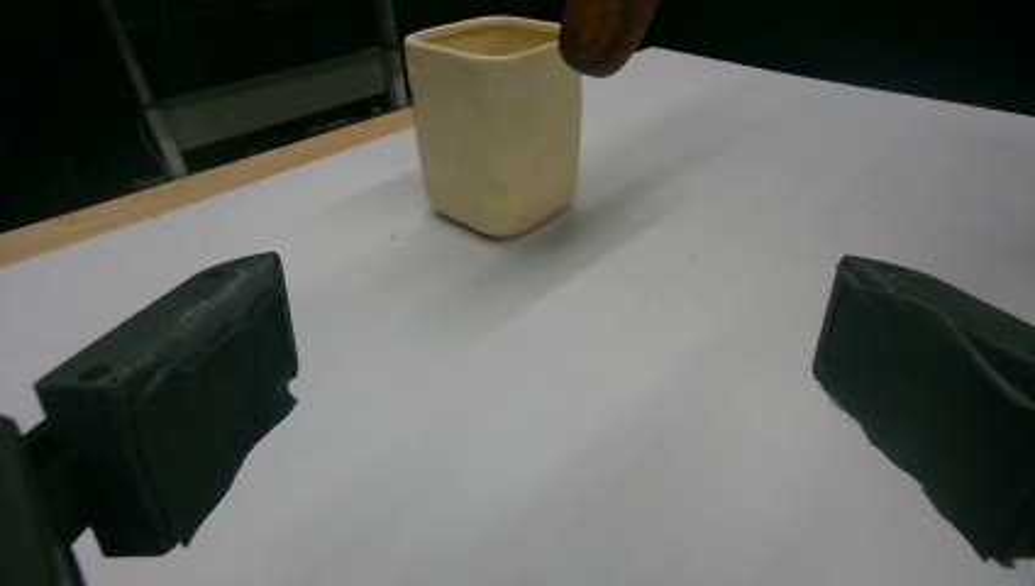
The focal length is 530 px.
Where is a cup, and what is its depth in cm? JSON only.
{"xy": [494, 120], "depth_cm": 27.9}
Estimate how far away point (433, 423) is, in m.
0.225
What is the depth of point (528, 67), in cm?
27.0
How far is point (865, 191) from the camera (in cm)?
38.0
